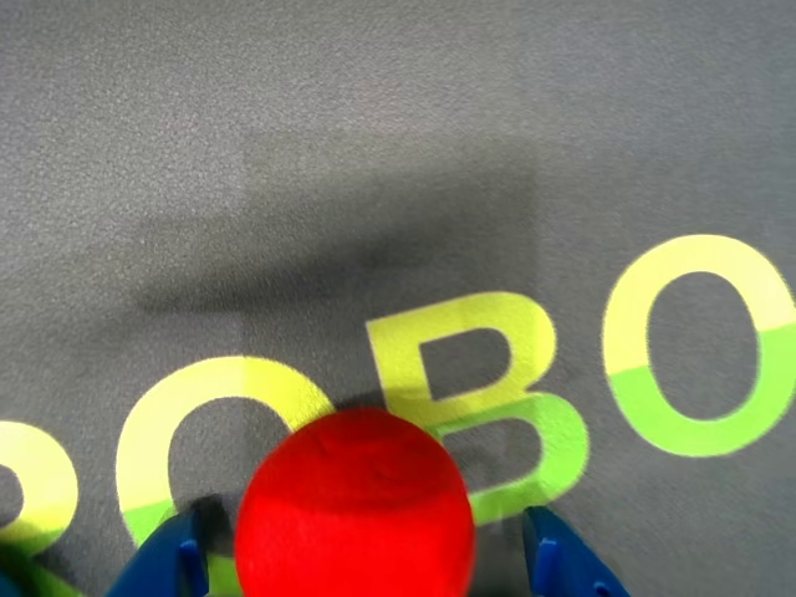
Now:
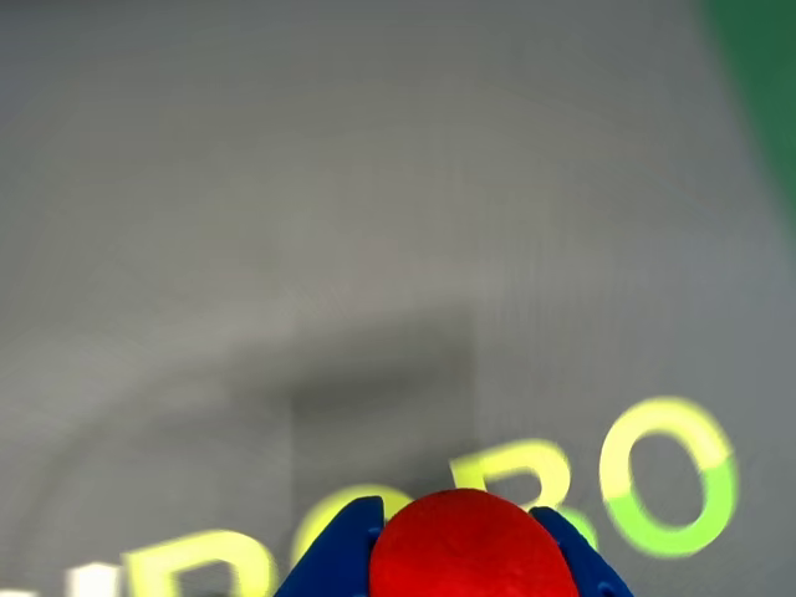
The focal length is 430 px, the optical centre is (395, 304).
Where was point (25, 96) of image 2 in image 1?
out of view
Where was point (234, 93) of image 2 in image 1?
out of view
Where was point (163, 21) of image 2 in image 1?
out of view
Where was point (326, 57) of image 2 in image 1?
out of view
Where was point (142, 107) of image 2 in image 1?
out of view
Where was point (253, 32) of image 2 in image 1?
out of view
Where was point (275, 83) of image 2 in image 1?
out of view
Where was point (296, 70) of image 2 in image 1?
out of view
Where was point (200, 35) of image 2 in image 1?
out of view
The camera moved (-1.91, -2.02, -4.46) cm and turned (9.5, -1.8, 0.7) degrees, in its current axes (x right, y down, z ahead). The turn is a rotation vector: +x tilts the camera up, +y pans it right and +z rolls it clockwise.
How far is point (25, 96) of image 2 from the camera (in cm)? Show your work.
Match in image 1: out of view, so can't triangulate
Depth ≈ 14.0 cm
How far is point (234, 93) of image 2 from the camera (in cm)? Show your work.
Match in image 1: out of view, so can't triangulate
Depth ≈ 14.3 cm
